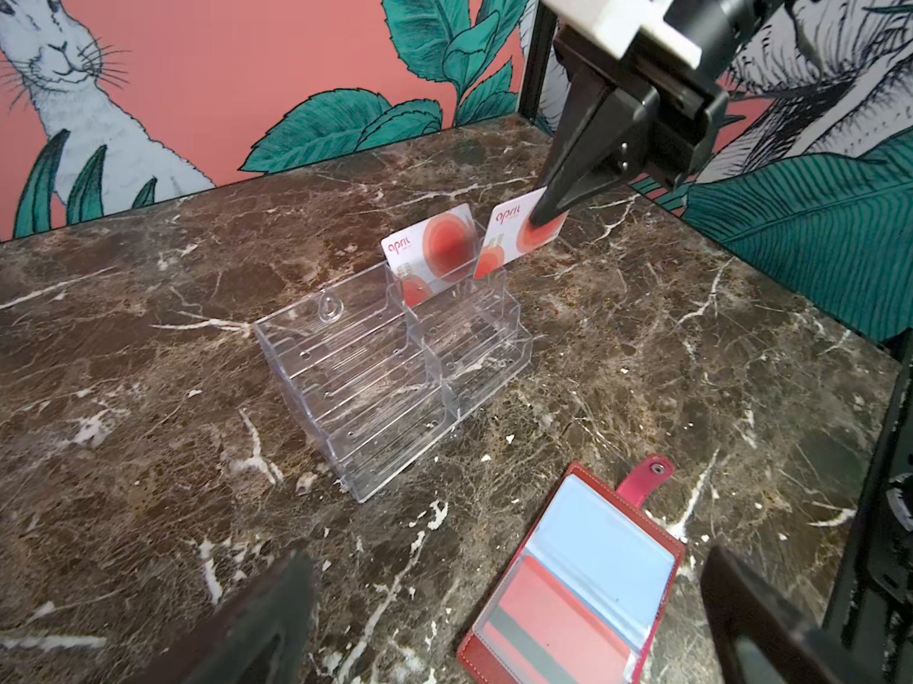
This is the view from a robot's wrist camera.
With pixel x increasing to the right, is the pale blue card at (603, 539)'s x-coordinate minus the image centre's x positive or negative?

positive

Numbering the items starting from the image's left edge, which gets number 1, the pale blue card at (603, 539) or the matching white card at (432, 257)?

the matching white card

